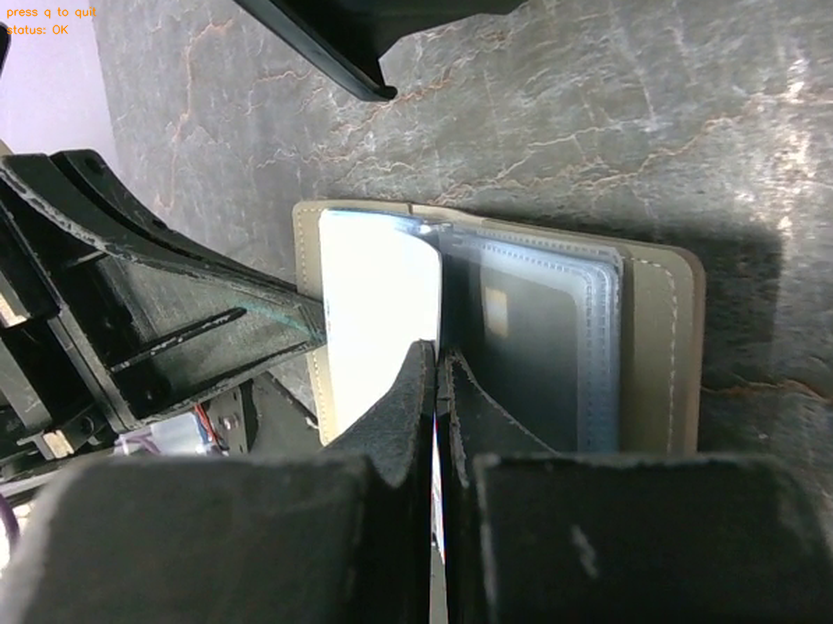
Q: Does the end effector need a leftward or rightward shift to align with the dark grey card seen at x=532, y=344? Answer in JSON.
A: {"answer": "right"}
